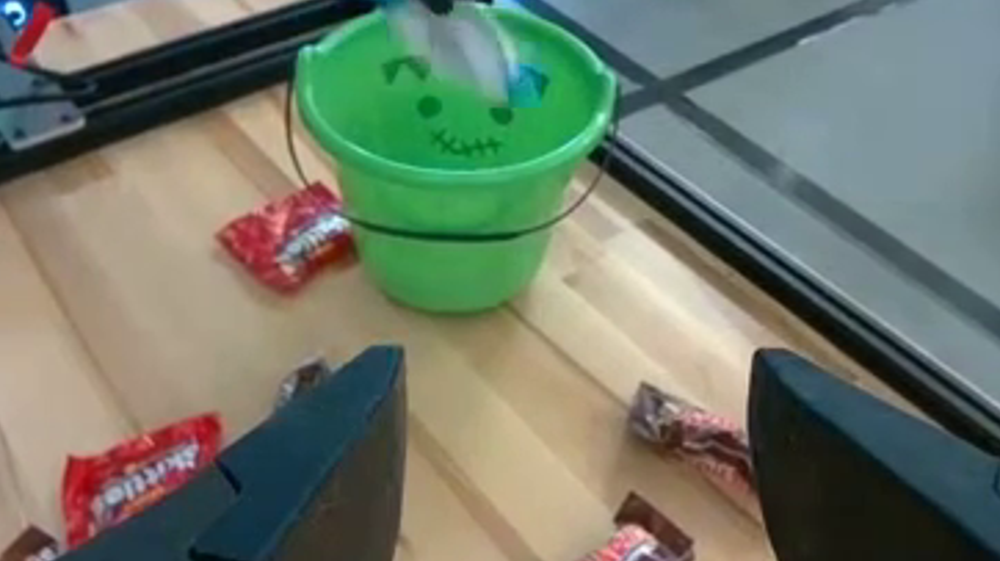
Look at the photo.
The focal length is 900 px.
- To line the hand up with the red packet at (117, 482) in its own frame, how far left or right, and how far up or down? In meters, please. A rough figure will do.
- Left 0.20m, down 0.20m
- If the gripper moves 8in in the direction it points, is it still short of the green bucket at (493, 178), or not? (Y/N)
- Y
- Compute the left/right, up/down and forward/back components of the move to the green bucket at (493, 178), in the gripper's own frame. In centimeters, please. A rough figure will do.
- Left 2cm, down 6cm, forward 31cm
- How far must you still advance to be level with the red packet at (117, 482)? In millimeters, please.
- Around 265mm
